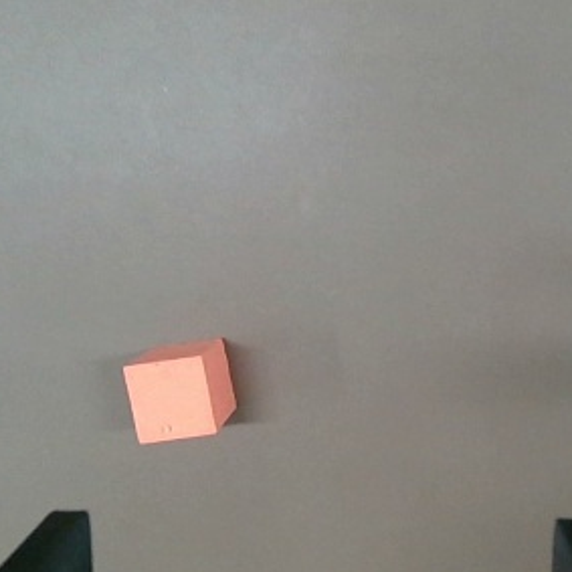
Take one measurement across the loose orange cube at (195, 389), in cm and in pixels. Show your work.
Actual size ≈ 7.9 cm
Endpoints: (130, 402), (233, 382)
Size in the image = √((233 − 130)² + (402 − 382)²) = 105 px
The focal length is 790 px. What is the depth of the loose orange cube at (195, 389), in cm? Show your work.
Distance from the camera = focal length × actual size ÷ size in the image = 790 × 7.9 ÷ 105 = 59.4 cm
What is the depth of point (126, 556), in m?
0.66
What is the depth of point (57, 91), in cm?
60.5
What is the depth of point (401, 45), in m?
0.59
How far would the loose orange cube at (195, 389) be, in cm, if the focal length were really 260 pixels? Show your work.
Distance from the camera = focal length × actual size ÷ size in the image = 260 × 7.9 ÷ 105 = 19.6 cm
